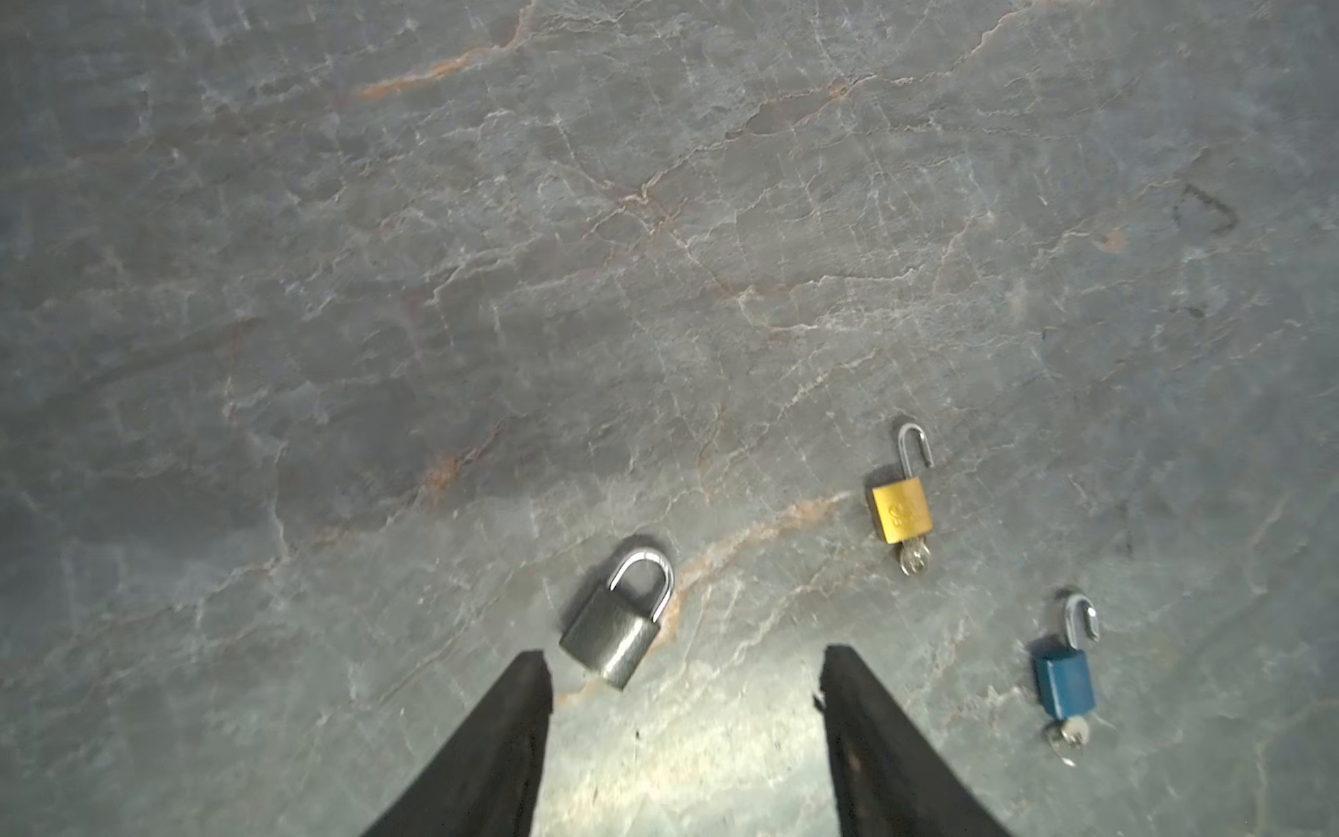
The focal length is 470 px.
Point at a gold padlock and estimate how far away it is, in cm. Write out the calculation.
Pixel: (899, 507)
Opposite edges: (868, 497), (925, 498)
Apparent span = √((925 − 868)² + (498 − 497)²) = 57 px
Real span ≈ 2.8 cm
Depth = focal length × real span / apparent span = 470 × 2.8 / 57 = 23.1 cm
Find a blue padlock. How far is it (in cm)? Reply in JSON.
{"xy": [1062, 667], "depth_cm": 22.3}
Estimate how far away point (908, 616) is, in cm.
22.5
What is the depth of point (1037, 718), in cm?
22.9
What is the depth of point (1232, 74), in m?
0.310
